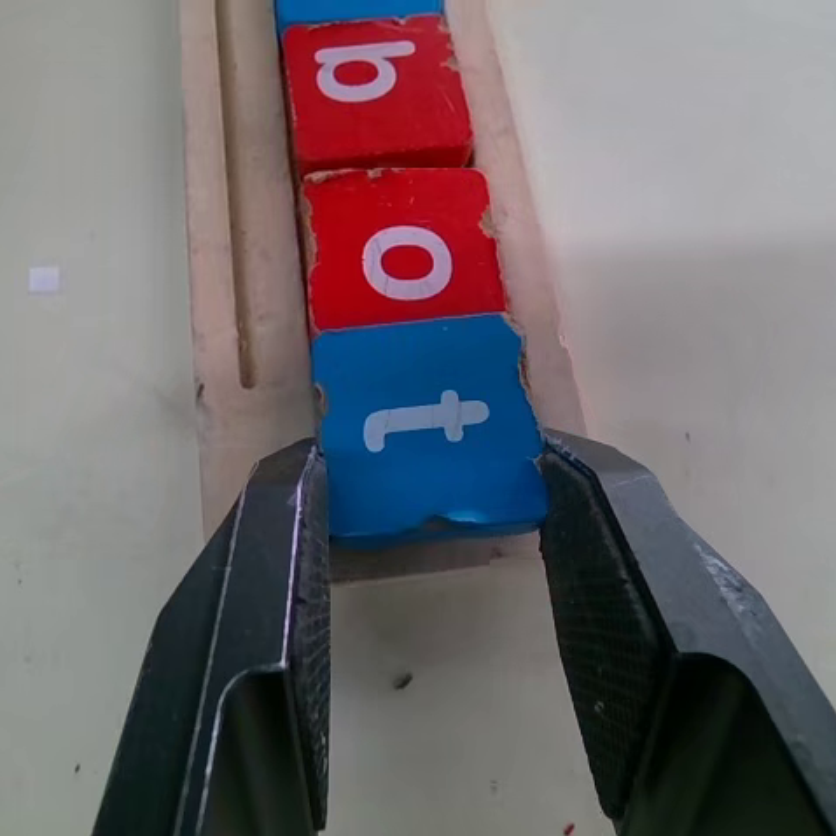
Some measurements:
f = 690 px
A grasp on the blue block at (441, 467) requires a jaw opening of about 1.2 inches.
